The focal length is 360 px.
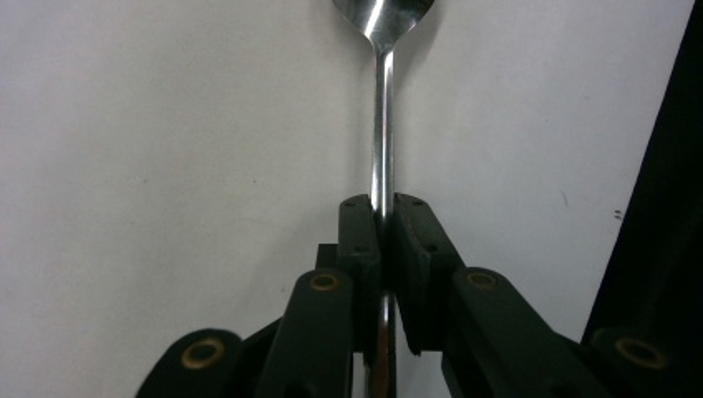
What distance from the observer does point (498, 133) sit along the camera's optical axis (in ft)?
0.38

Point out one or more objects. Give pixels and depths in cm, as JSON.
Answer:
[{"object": "polished steel spoon", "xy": [382, 106], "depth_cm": 9.1}]

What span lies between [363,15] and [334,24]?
0.04 m

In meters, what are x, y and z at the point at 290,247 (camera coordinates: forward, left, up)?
(0.113, 0.019, -0.015)

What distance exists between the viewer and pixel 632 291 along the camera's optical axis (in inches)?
4.30

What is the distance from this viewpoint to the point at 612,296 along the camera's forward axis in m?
0.11

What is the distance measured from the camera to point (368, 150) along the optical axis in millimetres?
117

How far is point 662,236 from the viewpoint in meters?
0.11

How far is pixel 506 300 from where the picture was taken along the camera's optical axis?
0.06 m

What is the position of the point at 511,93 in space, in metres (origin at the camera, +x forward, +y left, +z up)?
(0.119, -0.053, 0.035)

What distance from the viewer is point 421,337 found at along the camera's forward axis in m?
0.07

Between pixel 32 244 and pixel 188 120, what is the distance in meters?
0.06

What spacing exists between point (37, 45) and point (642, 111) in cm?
20.6

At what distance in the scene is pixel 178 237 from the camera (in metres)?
0.11

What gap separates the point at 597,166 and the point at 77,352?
0.568 feet
